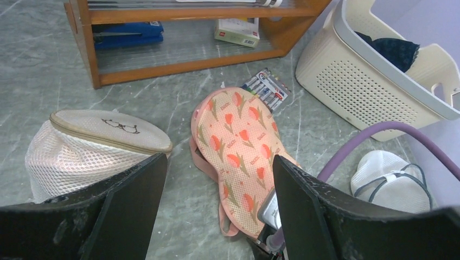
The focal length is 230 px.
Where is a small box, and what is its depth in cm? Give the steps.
Location: (235, 31)
Edges: (214, 33), (258, 32)
Span in the image = √((258 − 214)² + (33 − 32)²) = 44 px
Actual span ≈ 11.4 cm
Depth = focal length × actual span / span in the image = 230 × 11.4 / 44 = 59.6 cm
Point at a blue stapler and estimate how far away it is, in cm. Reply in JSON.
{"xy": [115, 35], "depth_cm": 45.9}
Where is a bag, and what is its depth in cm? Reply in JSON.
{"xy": [90, 143], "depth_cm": 26.5}
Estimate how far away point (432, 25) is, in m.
0.72
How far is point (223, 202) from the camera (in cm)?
39.7
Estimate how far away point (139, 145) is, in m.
0.29
